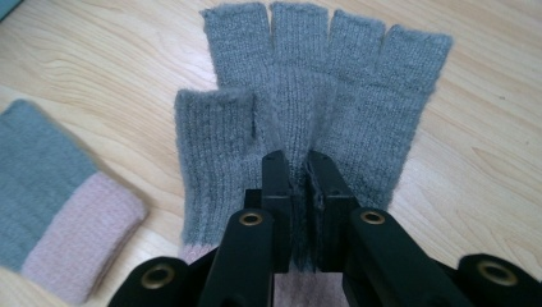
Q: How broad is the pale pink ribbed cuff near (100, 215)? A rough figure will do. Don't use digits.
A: five centimetres
